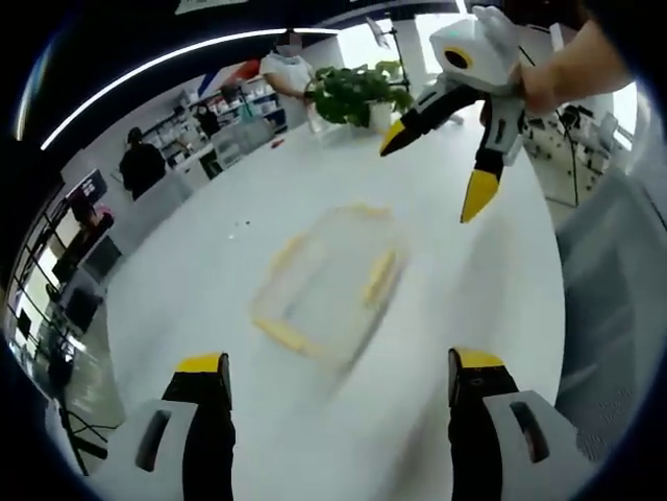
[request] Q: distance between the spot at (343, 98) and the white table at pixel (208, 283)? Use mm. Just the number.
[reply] 658
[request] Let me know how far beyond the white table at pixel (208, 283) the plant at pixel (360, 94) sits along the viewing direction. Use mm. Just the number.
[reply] 226
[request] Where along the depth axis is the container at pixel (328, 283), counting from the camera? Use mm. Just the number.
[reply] 287
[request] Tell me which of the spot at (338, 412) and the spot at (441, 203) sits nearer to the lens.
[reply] spot at (338, 412)
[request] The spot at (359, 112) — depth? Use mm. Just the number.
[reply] 638
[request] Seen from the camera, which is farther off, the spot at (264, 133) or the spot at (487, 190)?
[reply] spot at (264, 133)
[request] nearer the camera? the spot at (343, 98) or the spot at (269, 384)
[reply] spot at (269, 384)
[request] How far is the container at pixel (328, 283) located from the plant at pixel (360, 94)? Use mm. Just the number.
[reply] 616
